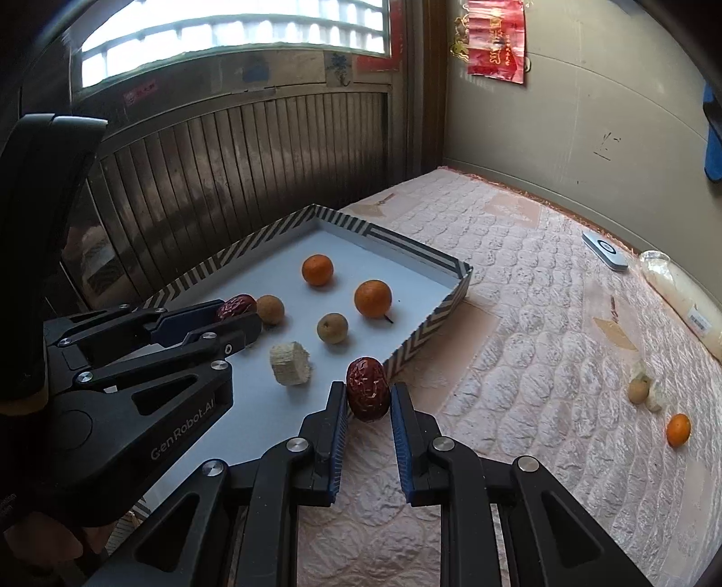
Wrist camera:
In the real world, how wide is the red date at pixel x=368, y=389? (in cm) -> 1.9 cm
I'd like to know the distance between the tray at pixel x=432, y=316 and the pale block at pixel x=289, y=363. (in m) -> 0.108 m
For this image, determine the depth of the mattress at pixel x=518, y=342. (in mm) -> 224 mm
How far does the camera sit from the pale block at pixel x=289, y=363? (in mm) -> 182 mm
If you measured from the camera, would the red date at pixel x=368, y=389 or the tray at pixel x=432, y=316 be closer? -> The red date
